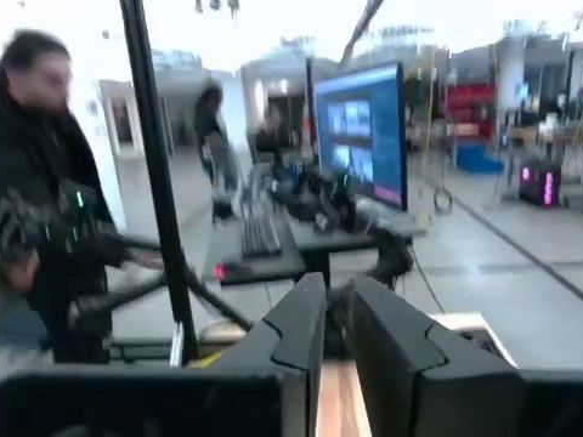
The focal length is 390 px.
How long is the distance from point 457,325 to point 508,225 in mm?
3756

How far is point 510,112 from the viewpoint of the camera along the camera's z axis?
16.408 ft

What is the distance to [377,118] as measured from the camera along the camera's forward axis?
46.42 inches

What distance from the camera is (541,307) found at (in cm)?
265.1

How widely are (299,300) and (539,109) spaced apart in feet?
19.244

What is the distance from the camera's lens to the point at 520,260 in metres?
3.380

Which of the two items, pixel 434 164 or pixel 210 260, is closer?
pixel 210 260

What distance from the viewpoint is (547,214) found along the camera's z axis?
4482 millimetres

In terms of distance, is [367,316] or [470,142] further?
[470,142]

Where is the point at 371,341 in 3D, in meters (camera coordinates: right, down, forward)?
(0.017, 0.026, 0.082)

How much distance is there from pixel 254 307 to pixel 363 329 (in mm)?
1622

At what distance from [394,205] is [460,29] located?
4.795m

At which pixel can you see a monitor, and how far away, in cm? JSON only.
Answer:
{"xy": [361, 135], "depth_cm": 129.4}

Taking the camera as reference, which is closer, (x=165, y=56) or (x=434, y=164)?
(x=165, y=56)

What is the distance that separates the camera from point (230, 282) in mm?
1284

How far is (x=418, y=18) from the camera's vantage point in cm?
467.9

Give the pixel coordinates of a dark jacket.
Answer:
[26,182]

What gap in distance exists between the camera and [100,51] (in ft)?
12.536

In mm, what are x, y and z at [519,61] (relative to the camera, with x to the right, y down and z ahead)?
(2834, -1957, 4802)
